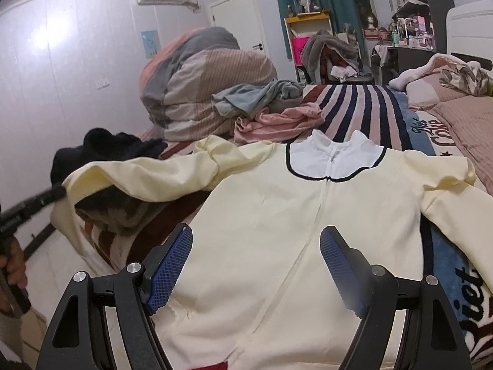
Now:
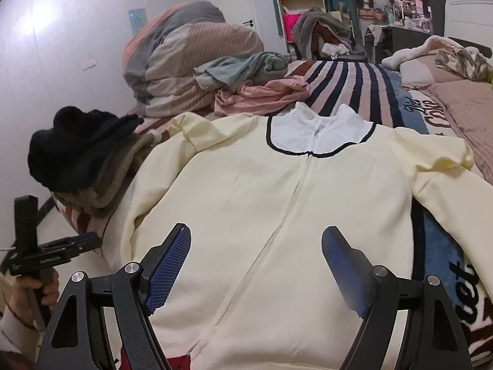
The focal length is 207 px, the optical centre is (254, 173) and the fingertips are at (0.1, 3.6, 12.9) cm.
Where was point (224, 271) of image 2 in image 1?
[259, 286]
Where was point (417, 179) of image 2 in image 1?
[424, 198]
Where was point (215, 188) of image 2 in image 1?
[244, 210]
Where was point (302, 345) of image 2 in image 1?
[331, 344]
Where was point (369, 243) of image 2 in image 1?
[385, 256]
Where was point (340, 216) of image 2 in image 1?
[359, 232]
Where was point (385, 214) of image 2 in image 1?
[398, 230]
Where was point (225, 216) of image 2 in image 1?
[256, 236]
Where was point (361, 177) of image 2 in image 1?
[375, 199]
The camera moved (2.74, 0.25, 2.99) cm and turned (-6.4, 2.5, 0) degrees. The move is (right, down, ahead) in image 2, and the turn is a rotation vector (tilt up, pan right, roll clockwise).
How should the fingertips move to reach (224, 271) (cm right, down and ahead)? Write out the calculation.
Same point in image 1: (259, 286)
Lens distortion: too large to triangulate
Depth by eye ≈ 19.9 cm
Right of the camera ≈ -3.1 cm
Down from the camera ≈ 10.4 cm
From the fingertips = (right, down, depth) - fingertips = (-3.1, 10.4, 19.9) - (0.1, 3.6, 12.9) = (-3.2, 6.8, 7.0) cm
Between the fingers? no
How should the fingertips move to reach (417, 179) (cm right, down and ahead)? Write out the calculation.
Same point in image 1: (424, 198)
Lens distortion: too large to triangulate
Depth by eye ≈ 22.0 cm
Right of the camera ≈ 22.7 cm
Down from the camera ≈ 0.9 cm
From the fingertips = (right, down, depth) - fingertips = (22.7, 0.9, 22.0) - (0.1, 3.6, 12.9) = (22.6, -2.7, 9.1) cm
Between the fingers? no
